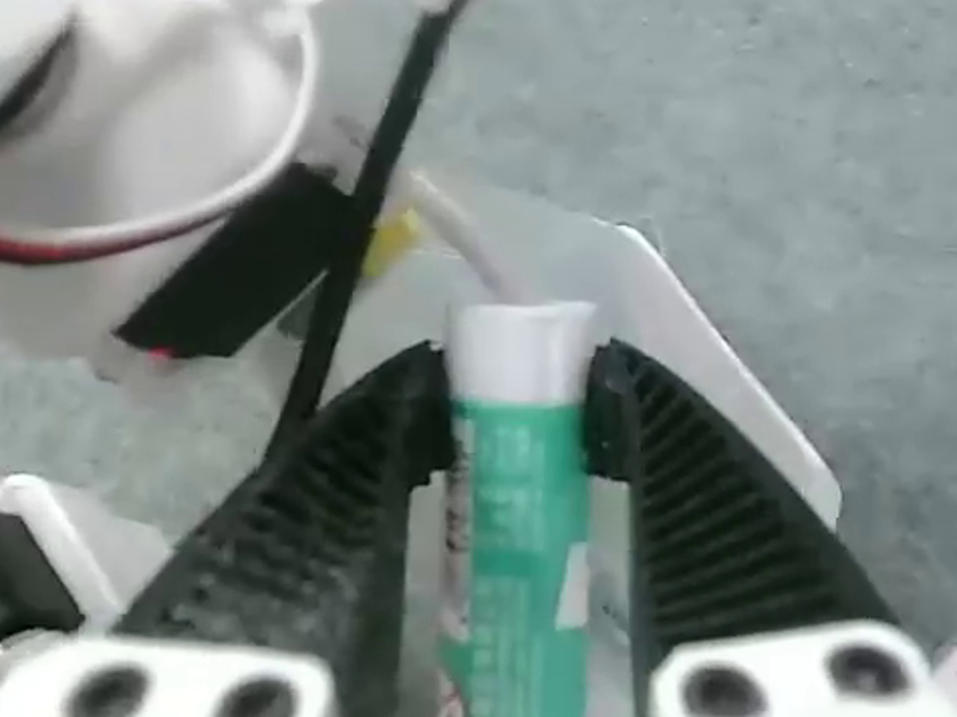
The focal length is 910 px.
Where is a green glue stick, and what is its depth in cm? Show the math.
Location: (512, 617)
Endpoints: (446, 521), (587, 524)
Span in the image = √((587 - 446)² + (524 - 521)²) = 141 px
Real span ≈ 2.0 cm
Depth = focal length · real span / span in the image = 910 · 2.0 / 141 = 12.9 cm
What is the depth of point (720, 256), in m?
0.354
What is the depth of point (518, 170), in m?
0.368
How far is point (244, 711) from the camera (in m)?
0.073
